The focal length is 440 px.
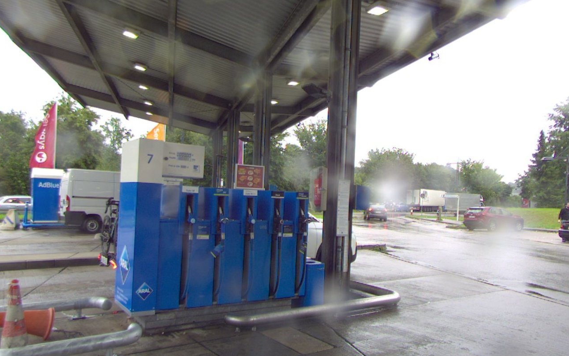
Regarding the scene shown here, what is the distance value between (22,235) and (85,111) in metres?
31.0

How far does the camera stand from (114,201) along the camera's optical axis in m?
4.68

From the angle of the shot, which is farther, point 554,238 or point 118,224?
point 554,238

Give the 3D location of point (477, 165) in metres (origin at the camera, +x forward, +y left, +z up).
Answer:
(79.41, -34.00, 2.16)

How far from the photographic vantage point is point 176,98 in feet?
63.8

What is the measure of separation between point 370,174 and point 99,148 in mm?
47019

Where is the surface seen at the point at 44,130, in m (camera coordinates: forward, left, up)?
(25.58, 14.32, 2.72)

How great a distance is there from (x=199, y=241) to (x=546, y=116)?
59.5m

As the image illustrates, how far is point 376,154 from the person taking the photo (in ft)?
258

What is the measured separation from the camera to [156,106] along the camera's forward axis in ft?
70.9

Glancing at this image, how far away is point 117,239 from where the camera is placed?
183 inches

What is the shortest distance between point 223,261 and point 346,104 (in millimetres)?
2926

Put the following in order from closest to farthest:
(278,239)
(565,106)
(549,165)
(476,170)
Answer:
(278,239) → (549,165) → (565,106) → (476,170)

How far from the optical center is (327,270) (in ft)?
21.0

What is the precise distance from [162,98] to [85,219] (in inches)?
249

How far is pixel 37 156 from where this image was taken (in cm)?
2546

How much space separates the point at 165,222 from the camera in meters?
4.69

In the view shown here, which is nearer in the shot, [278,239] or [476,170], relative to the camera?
[278,239]

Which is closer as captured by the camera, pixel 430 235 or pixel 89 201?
pixel 89 201

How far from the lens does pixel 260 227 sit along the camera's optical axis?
5.41 m

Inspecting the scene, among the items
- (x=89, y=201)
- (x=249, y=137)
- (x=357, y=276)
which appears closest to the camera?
(x=357, y=276)

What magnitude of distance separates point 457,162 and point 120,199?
83.3 m

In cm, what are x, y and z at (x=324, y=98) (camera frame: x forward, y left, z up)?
(650, -58, 111)
